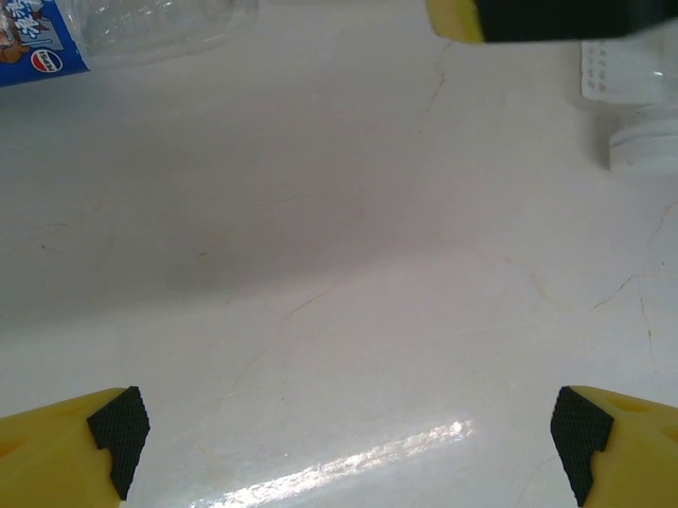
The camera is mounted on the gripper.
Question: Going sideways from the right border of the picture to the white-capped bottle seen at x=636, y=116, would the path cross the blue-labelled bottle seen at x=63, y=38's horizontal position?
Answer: no

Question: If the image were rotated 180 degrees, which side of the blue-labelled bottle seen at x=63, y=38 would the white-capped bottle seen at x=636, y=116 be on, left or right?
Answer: left

